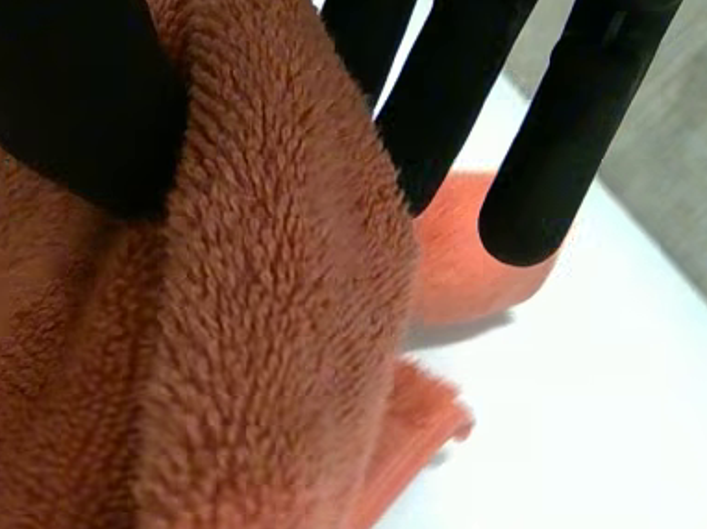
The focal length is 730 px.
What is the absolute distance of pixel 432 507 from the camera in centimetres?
23.0

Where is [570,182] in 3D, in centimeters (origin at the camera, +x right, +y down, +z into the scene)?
(3.7, -1.4, 12.6)

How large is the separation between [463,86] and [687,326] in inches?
17.02

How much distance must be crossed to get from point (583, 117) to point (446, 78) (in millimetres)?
24

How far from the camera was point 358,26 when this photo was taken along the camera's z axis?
0.13 metres

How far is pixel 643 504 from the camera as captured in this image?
1.019ft

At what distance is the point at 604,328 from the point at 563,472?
138 mm

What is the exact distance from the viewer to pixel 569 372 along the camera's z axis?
1.138 ft

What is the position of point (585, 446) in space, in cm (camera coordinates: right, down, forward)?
(9.6, 7.5, 31.2)

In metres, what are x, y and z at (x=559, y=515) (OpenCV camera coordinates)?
(0.073, 0.090, 0.269)

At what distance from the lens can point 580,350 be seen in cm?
37.0

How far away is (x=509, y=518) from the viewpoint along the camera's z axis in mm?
251

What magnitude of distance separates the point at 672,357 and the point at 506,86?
0.30 m

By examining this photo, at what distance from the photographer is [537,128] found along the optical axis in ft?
0.42

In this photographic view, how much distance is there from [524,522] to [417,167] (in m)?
0.17

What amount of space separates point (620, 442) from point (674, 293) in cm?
24.1

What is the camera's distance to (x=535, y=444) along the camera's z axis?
290 millimetres

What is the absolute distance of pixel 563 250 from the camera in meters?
0.45
